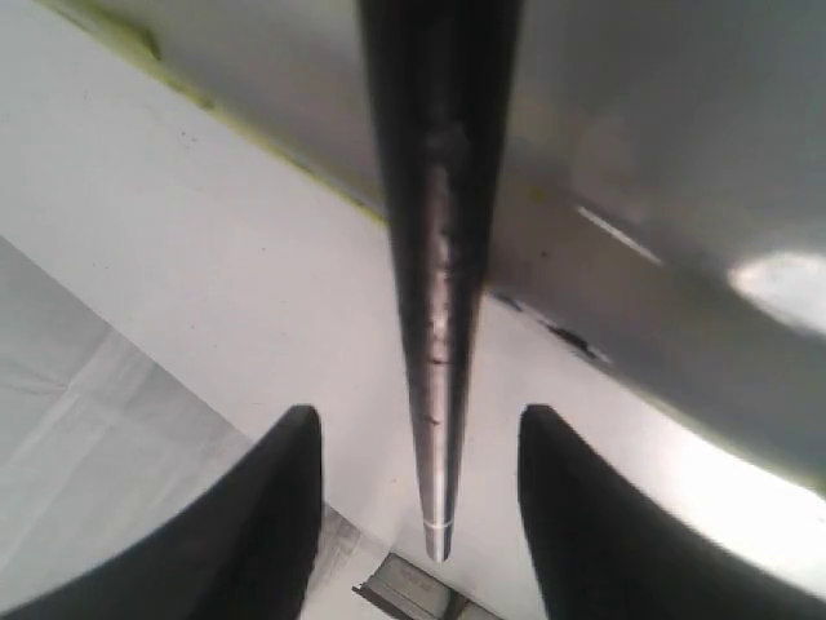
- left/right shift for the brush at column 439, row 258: 0.002 meters to the right
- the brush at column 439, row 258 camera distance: 0.085 meters
